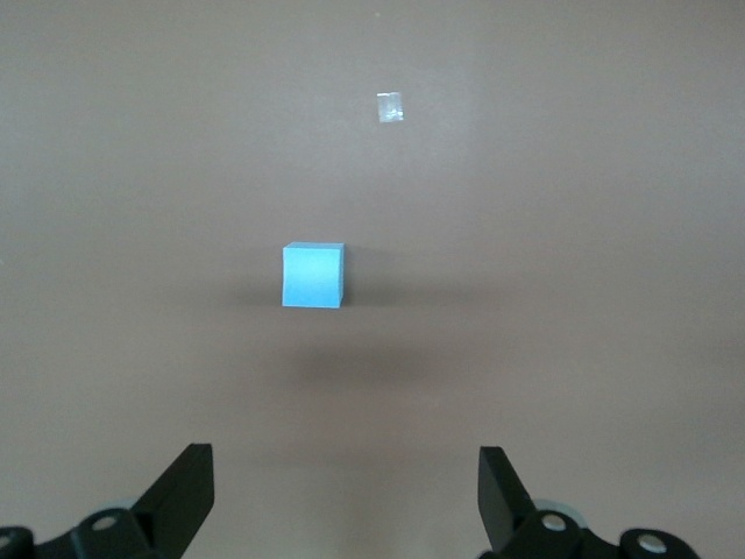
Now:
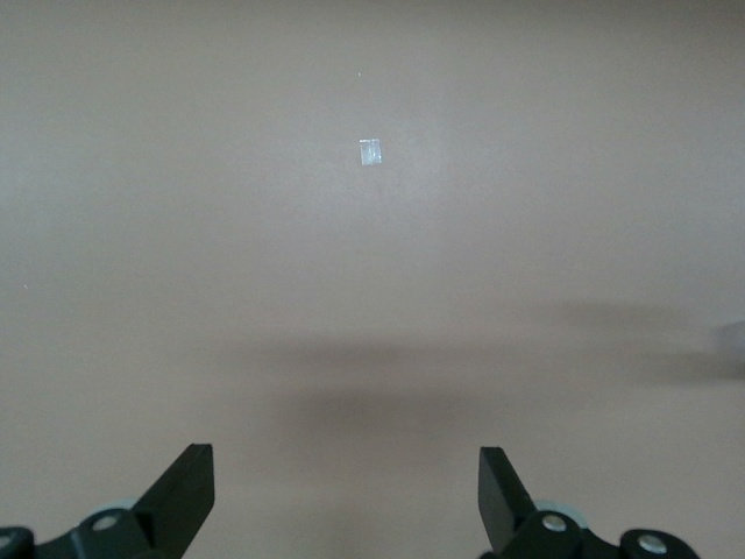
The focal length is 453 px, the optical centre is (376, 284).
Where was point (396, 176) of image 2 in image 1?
[418, 136]
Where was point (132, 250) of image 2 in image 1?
[120, 219]
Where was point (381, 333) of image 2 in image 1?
[399, 310]
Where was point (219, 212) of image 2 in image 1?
[218, 176]
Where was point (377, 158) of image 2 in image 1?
[398, 115]
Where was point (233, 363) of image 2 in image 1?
[238, 342]
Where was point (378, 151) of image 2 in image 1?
[399, 107]
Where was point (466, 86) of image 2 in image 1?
[500, 31]
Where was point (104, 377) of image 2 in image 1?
[97, 358]
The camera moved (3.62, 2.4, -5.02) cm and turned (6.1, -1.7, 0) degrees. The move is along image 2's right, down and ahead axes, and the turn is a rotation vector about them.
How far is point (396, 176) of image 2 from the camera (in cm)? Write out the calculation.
Same point in image 1: (418, 136)
Lens distortion: small
Corrected for the turn = (418, 136) rotated by (-6.1, 1.7, 0) degrees = (430, 187)
Shift in x = 430 - 396 = 34 px
Pixels from centre = 430 - 376 = 54 px
Depth = (focal length * move right - pixels from centre * move ahead) / shift = (453 * 3.62 - 54 * (-5.02)) / 34 = (1639.86 - (-271.08)) / 34 = 1910.94 / 34 = 56.2 cm
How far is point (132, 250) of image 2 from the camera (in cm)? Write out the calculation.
Same point in image 1: (120, 219)
Lens distortion: small
Corrected for the turn = (120, 219) rotated by (-6.1, 1.7, 0) degrees = (140, 268)
Shift in y = 268 - 250 = 18 px
Pixels from centre = 268 - 284 = -16 px
Depth = (focal length * move down - pixels from centre * move ahead) / shift = (453 * 2.4 - (-16) * (-5.02)) / 18 = (1087.2 - 80.32) / 18 = 1006.88 / 18 = 55.9 cm
